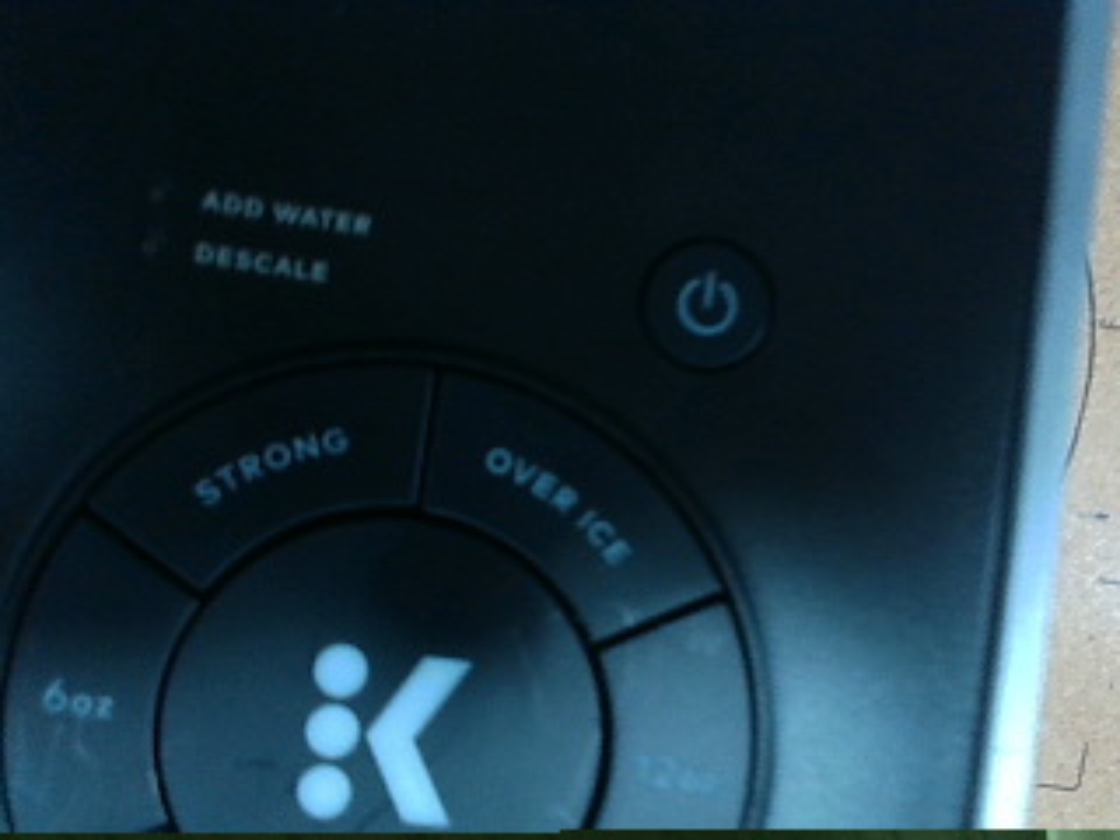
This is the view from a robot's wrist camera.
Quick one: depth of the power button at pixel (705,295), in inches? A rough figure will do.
Approximately 4 in.
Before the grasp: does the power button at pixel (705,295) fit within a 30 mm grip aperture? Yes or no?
yes
